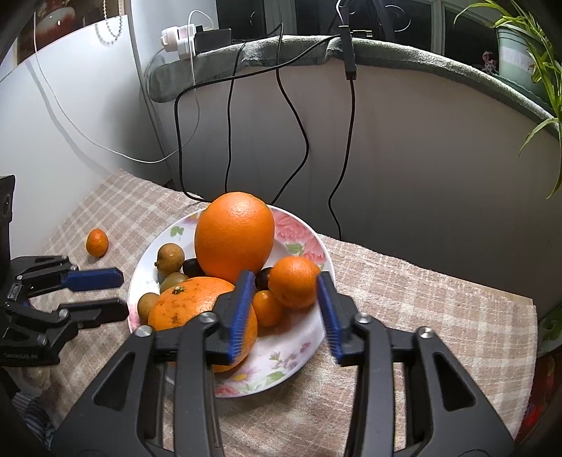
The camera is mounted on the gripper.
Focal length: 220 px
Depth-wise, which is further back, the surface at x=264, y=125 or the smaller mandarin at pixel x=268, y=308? The farther one is the surface at x=264, y=125.
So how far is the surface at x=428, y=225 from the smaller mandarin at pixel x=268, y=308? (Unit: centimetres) Roughly 28.1 cm in a straight line.
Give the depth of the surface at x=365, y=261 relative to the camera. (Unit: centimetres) It's roughly 19.6 cm from the lens.
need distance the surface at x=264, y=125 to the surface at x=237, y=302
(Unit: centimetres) Roughly 29.4 cm in a straight line.
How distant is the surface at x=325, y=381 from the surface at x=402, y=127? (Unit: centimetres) I get 27.5 cm.
